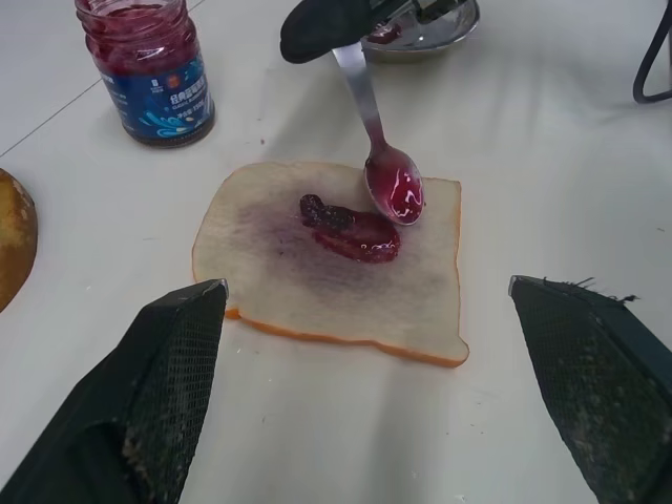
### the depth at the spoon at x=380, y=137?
19.6cm

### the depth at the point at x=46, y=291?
20.6cm

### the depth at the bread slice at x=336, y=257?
20.5cm

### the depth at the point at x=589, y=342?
7.2cm

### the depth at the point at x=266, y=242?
20.9cm

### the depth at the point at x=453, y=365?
18.4cm

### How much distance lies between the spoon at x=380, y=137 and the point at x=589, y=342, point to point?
14.4cm

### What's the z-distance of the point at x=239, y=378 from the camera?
18.3cm

